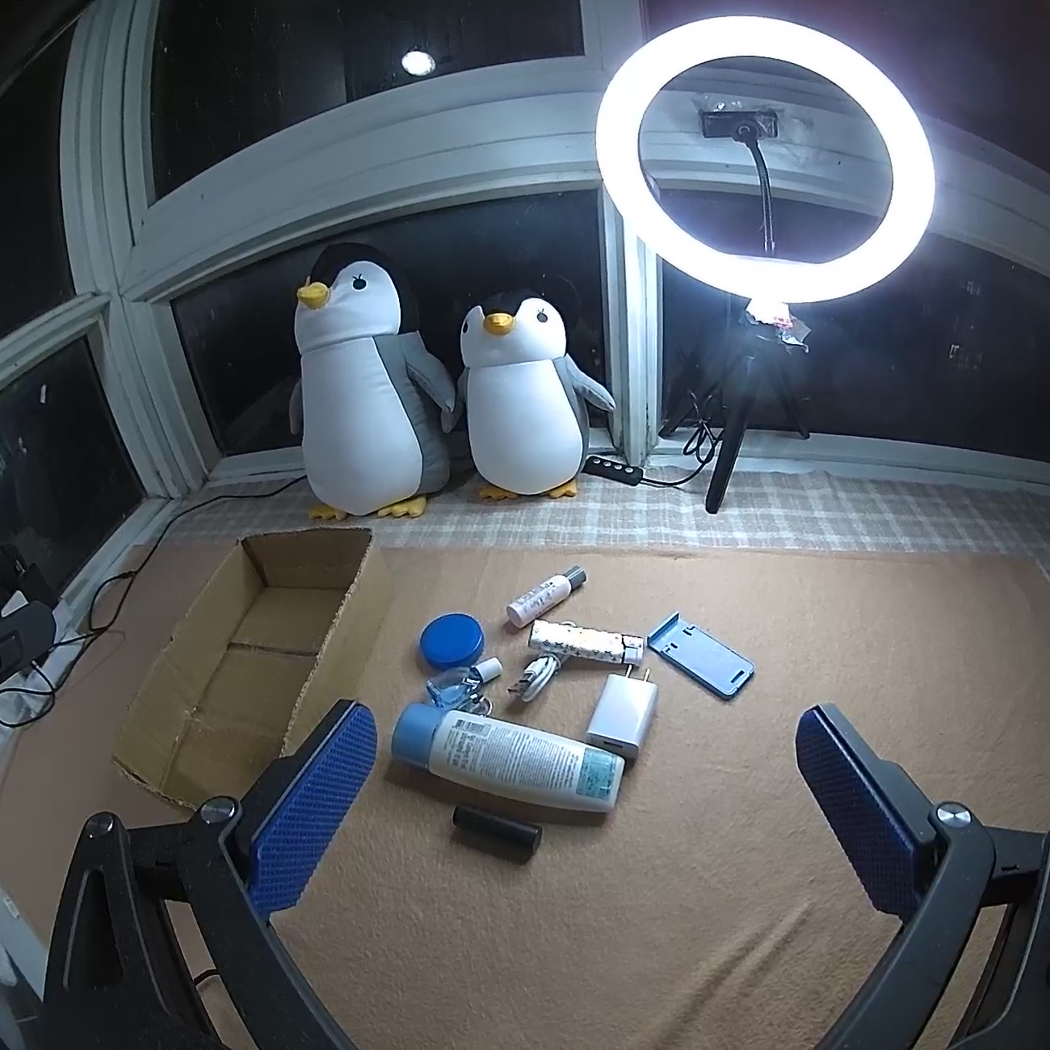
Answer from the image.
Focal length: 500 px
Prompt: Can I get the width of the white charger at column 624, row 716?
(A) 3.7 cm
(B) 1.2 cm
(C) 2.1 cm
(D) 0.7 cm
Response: A

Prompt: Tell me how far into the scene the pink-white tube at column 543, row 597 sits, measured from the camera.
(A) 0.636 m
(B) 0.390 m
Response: B

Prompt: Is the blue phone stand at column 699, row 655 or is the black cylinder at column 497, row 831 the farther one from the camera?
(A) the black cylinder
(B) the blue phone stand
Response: B

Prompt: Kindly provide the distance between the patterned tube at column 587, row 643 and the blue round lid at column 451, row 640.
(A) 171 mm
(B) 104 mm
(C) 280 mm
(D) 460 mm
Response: B

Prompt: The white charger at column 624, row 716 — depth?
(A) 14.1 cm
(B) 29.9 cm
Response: B

